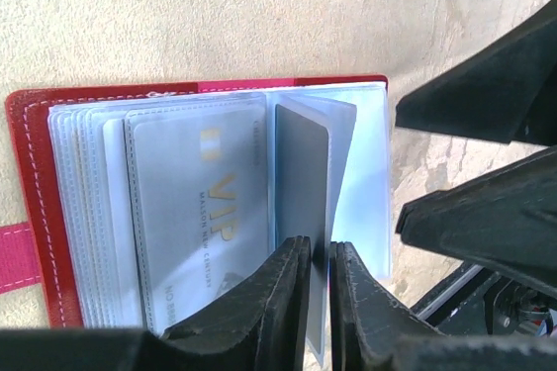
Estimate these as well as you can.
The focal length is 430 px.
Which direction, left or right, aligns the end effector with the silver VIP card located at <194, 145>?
left
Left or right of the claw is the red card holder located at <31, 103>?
left
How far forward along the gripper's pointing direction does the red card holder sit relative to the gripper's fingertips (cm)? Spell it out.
two centimetres
